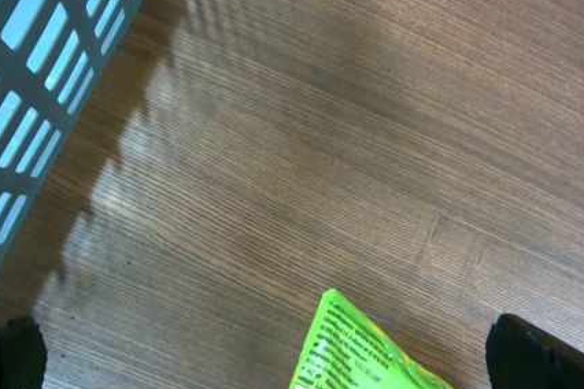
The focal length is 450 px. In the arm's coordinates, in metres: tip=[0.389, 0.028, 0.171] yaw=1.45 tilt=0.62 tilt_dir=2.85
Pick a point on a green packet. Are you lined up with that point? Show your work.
Green packet: pixel (359, 386)
Where the gripper would land if lowered vertically: (232, 284)
Error right in the picture ≈ 0.072 m
Error up in the picture ≈ -0.056 m
Picture right, in the arm's axes = (cos(yaw), sin(yaw)) = (cos(1.45), sin(1.45)) = (0.121, 0.993)
Picture up, in the arm's axes = (-sin(yaw), cos(yaw)) = (-0.993, 0.121)
Move = error right * picture right + error up * picture up = 0.072 * (0.121, 0.993) + (-0.056) * (-0.993, 0.121) = (0.064, 0.065) m
New position = tip + move = (0.389, 0.028) + (0.064, 0.065) = (0.453, 0.093) m
Distance to move = sqrt(0.064^2 + 0.065^2) = 0.091 m
Lined up (within 0.02 m)? 0.091 >= 0.02, so no
